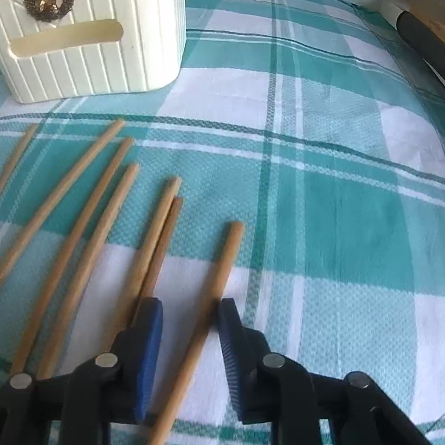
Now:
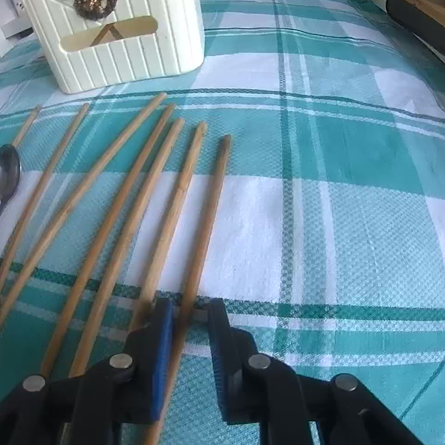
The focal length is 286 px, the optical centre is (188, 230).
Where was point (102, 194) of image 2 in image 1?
[37, 263]
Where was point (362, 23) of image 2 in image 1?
[369, 40]
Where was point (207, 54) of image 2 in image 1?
[184, 65]
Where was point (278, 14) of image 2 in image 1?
[275, 18]
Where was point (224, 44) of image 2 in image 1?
[206, 53]
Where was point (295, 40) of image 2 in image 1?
[293, 55]
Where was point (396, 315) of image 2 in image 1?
hidden
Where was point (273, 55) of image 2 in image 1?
[263, 75]
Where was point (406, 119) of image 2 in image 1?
[410, 180]
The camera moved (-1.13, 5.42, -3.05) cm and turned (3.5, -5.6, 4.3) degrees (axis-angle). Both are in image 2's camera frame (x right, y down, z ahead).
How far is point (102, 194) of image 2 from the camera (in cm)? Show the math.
In image 1: (37, 263)
Lens distortion: too large to triangulate
Depth by eye ≈ 17.4 cm
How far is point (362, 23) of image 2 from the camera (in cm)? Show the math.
In image 1: (369, 40)
Lens distortion: too large to triangulate
Depth by eye ≈ 30.3 cm
